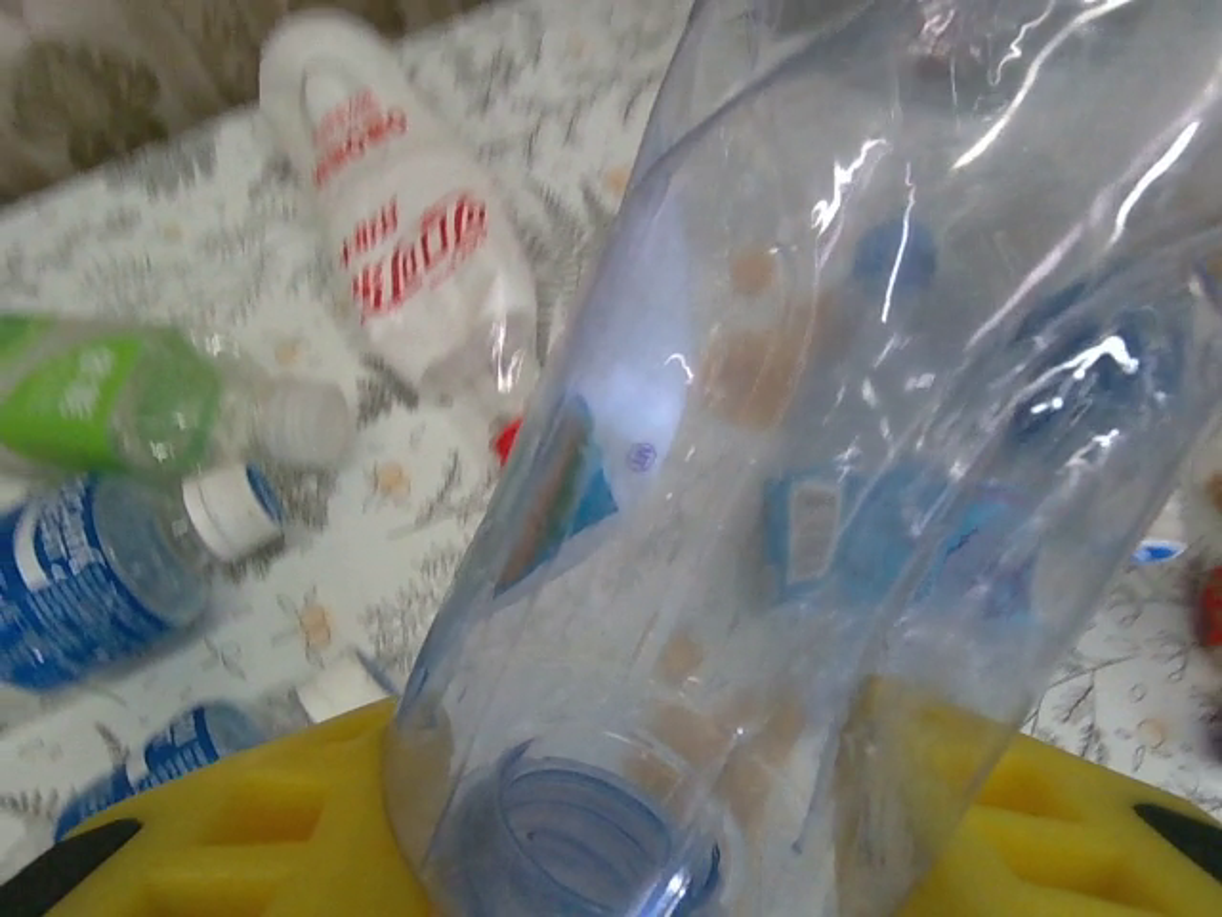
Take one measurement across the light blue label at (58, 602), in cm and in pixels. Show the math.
Actual size ≈ 5.6 cm
Endpoints: (14, 510), (92, 670)
Size in pixels = √((92 − 14)² + (670 − 510)²) = 178 px
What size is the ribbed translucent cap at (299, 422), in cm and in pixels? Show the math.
Actual size ≈ 3.7 cm
Endpoints: (257, 418), (354, 428)
Size in pixels = √((354 − 257)² + (428 − 418)²) = 98 px
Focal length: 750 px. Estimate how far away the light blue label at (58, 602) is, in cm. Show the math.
Depth = focal length × actual size ÷ size in pixels = 750 × 5.6 ÷ 178 = 23.6 cm
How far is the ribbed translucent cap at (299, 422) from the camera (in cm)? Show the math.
Depth = focal length × actual size ÷ size in pixels = 750 × 3.7 ÷ 98 = 28.3 cm
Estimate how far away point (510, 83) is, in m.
0.390
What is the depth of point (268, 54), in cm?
33.3
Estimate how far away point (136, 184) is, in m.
0.366
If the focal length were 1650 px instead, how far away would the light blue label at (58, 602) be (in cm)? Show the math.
Depth = focal length × actual size ÷ size in pixels = 1650 × 5.6 ÷ 178 = 51.9 cm
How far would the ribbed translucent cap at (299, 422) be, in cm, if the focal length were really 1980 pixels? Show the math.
Depth = focal length × actual size ÷ size in pixels = 1980 × 3.7 ÷ 98 = 74.8 cm
